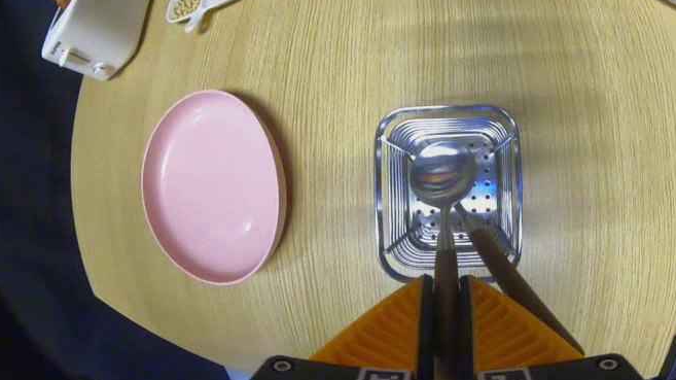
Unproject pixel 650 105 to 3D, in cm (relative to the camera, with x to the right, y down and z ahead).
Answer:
(24.8, -7.3, 17.7)

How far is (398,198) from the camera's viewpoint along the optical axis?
26.2 cm

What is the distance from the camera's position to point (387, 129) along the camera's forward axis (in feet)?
0.873

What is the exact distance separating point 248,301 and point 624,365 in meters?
0.337

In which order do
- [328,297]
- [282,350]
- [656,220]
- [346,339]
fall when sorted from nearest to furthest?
[346,339], [656,220], [328,297], [282,350]

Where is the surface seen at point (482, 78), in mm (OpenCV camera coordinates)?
(111, -101, 236)

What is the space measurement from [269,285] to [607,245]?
12.00 inches

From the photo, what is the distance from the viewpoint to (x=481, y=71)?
0.236 meters

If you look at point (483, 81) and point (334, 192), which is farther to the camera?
point (334, 192)

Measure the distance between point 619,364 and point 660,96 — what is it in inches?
10.59

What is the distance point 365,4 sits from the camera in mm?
276

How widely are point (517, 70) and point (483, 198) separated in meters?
0.122

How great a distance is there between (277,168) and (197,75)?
0.633 ft

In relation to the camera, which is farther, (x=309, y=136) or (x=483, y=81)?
(x=309, y=136)

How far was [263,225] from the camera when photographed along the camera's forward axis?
1.000 feet

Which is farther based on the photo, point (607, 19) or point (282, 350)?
point (282, 350)

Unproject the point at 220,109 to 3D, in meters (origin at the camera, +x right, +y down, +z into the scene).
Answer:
(-0.123, -0.085, 0.320)

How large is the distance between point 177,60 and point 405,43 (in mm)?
302

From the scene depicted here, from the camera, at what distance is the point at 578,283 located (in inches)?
8.25

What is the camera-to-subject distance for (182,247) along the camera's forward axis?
0.352m

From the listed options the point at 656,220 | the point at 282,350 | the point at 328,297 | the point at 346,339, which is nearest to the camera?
the point at 346,339

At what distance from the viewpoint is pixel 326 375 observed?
0.077m

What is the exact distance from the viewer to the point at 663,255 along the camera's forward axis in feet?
0.583
